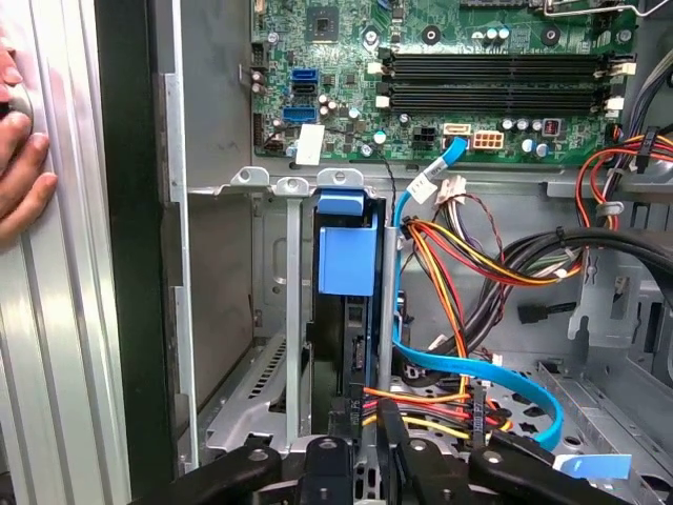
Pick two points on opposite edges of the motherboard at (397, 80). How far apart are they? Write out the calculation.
True size ≈ 23.3 cm
Edges: (250, 79), (623, 84)
Size in the image = √((623 − 250)² + (84 − 79)²) = 373 px
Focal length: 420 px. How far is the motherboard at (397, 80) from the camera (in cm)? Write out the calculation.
Distance = focal length × true size / size in the image = 420 × 23.3 / 373 = 26.2 cm
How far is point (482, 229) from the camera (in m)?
0.299
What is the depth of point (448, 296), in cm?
24.2
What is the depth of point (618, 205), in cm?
24.5
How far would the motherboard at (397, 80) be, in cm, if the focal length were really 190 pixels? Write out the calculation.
Distance = focal length × true size / size in the image = 190 × 23.3 / 373 = 11.9 cm
